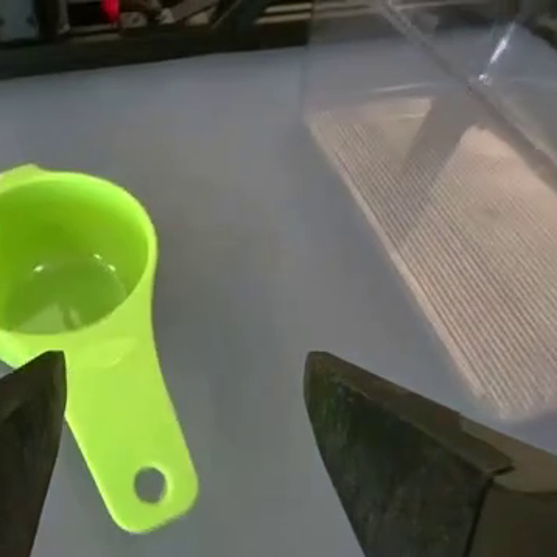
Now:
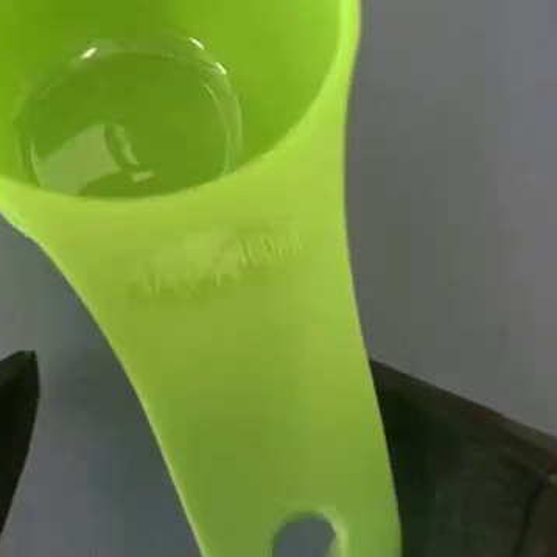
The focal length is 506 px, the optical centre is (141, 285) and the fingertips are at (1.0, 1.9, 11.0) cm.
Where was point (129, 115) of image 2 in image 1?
[73, 294]
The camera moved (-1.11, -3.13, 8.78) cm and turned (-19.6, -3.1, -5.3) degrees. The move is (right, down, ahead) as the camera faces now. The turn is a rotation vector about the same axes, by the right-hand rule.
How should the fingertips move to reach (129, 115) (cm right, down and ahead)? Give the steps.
In image 1: (73, 294)
Lens distortion: small
Corrected for the turn = (73, 294) rotated by (19.6, 3.1, 5.3) degrees = (106, 110)
Disparity in x = 106 - 129 = -23 px
Pixels from centre = 106 - 141 = -35 px
Depth = (focal length × move right - pixels from centre × move ahead) / disparity = (506 × (-1.11) - (-35) × 8.78) / (-23) = (-561.66 - (-307.3)) / (-23) = -254.36 / (-23) = 11.1 cm
Right of the camera = (x - centre x) × depth / focal length = (129 - 141) × 11.1 / 506 = -0.3 cm
Down from the camera = (y - centre y) × depth / focal length = (115 - 285) × 11.1 / 506 = -3.7 cm
Offset = (right, down, depth) - fingertips = (-0.3, -3.7, 11.1) - (1.0, 1.9, 11.0) = (-1.3, -5.6, 0.1) cm
Between the fingers? no
